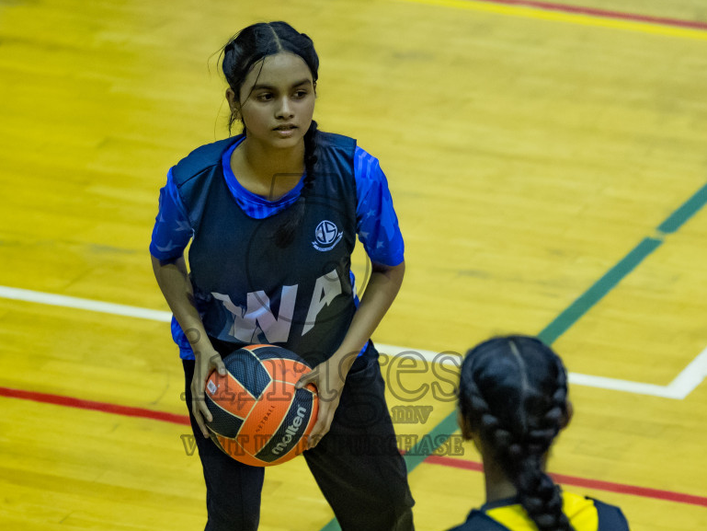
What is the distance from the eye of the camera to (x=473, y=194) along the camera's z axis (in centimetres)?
1678

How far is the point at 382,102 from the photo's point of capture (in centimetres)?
1866

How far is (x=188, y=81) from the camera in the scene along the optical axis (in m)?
19.2

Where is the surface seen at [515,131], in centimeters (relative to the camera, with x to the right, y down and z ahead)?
(80, -67, 1810)

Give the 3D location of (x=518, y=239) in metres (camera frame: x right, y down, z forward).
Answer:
(0.72, -0.11, 15.92)

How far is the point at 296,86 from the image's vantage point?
27.6 feet

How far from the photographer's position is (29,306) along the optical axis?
1472 centimetres

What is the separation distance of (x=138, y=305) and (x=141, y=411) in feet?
5.19

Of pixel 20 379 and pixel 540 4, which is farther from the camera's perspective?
pixel 540 4

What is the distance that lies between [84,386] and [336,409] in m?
4.71

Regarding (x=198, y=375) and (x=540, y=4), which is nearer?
(x=198, y=375)

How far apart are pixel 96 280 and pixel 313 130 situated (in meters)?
6.43

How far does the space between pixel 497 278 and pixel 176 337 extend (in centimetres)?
610

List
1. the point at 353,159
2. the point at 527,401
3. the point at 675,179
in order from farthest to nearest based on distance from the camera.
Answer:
the point at 675,179 → the point at 353,159 → the point at 527,401

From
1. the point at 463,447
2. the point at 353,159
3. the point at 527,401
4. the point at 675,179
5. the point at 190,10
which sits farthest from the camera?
the point at 190,10

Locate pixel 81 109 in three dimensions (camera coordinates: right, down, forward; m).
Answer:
(-1.38, -0.79, 18.45)

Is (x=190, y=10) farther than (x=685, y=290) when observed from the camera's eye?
Yes

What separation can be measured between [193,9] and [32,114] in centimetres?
297

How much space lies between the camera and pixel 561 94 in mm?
18961

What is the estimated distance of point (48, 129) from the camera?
1798 cm

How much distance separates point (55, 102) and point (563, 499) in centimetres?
1261

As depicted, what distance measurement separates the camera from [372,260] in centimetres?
910

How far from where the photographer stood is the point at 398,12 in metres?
21.1
